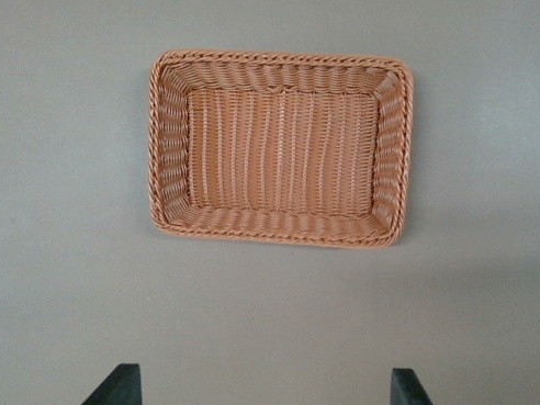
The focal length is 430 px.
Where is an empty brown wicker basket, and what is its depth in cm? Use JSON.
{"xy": [162, 144], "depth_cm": 58.2}
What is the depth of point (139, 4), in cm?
60.6
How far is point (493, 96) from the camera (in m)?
0.586
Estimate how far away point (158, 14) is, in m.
0.606
